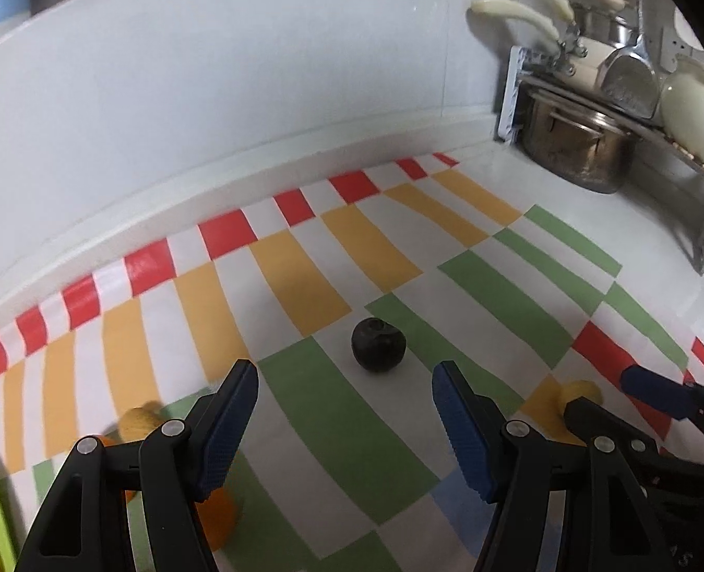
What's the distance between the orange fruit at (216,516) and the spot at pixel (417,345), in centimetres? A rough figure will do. 15 cm
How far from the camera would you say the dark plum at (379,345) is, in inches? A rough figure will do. 6 in
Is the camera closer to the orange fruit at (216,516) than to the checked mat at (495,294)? yes
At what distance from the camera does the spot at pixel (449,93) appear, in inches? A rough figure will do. 14 in
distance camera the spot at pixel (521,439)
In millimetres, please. 68 mm
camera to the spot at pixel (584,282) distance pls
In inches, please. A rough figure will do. 9 in
